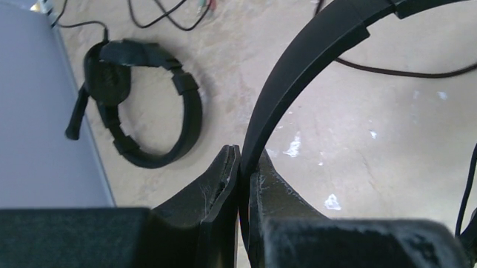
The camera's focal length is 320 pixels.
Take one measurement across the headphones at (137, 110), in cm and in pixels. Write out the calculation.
Actual size: about 16.6 cm
Edge pixels: (125, 158), (155, 43)
Size in pixels = sqrt((155 - 125)^2 + (158 - 43)^2) = 119 px
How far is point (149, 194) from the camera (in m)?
0.467
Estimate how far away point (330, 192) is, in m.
0.335
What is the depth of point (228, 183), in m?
0.093
